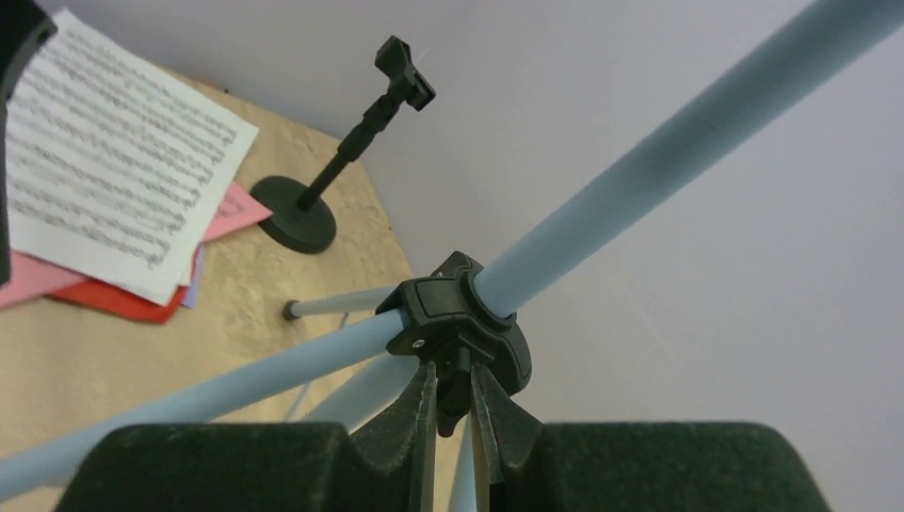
The black clamp at (453, 335) appears at a camera distance of 0.15 metres.
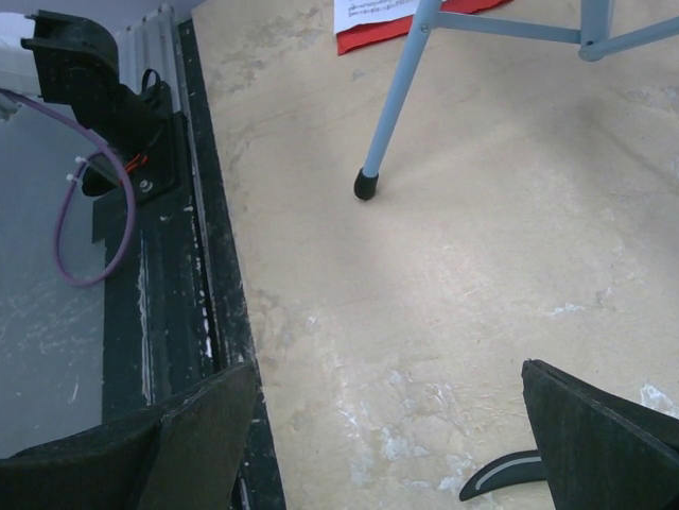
The leg at (404, 73) appears at a camera distance of 0.32 metres.
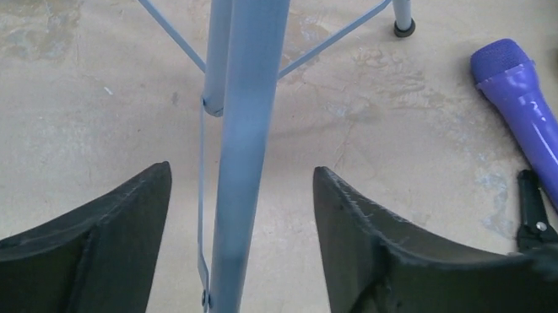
The purple mic appears at a camera distance of 0.33 metres.
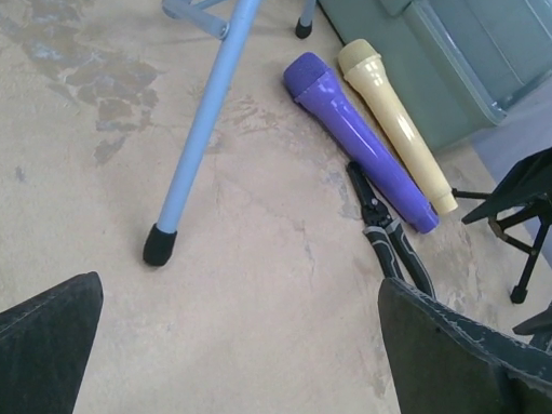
The black round-base pole at (159, 244) appears at a camera distance of 0.31 metres.
